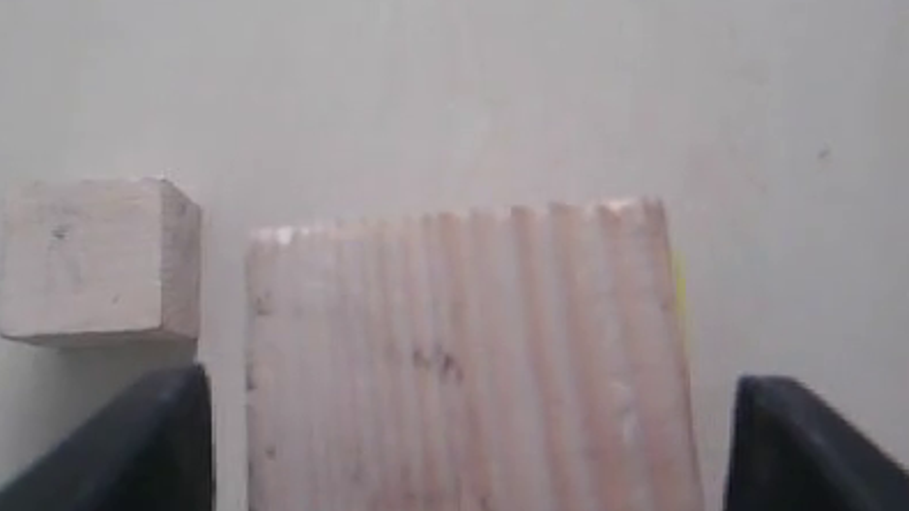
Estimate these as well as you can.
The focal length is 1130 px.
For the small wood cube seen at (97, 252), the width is 5 cm.
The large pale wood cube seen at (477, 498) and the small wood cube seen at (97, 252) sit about 19 cm from each other.
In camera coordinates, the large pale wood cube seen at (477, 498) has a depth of 12 cm.
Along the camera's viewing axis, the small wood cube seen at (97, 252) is 29 cm out.
